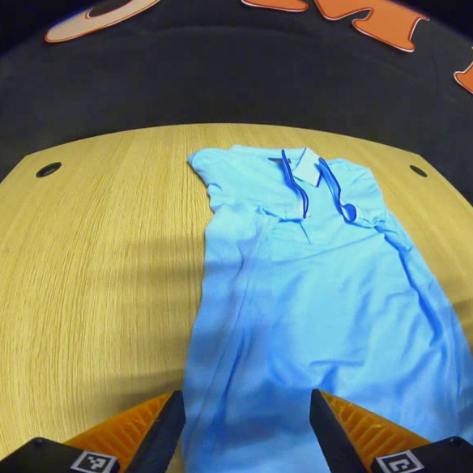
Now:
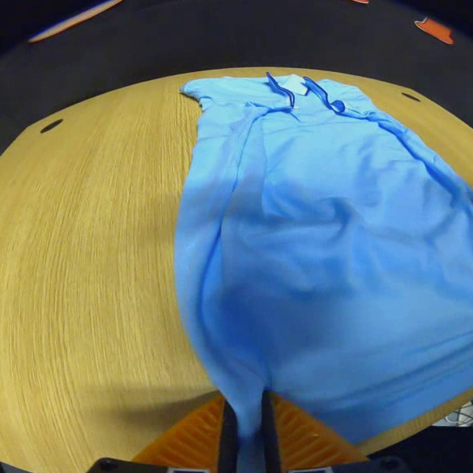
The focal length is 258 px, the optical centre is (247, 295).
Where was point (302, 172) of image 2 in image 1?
[302, 324]
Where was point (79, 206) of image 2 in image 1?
[85, 326]
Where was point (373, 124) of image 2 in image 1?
[380, 236]
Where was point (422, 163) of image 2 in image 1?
[416, 293]
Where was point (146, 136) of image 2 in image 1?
[150, 239]
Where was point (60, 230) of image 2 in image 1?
[67, 349]
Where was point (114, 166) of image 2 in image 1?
[118, 279]
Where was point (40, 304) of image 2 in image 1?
[59, 422]
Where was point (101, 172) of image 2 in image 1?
[104, 284]
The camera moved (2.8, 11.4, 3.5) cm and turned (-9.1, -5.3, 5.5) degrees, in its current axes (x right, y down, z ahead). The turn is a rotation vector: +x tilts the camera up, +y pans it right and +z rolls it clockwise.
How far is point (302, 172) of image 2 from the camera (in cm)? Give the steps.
In image 1: (302, 324)
Lens distortion: too large to triangulate
Depth by eye ≈ 20.6 cm
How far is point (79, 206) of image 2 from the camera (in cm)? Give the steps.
In image 1: (85, 326)
Lens distortion: too large to triangulate
Depth by eye ≈ 20.6 cm
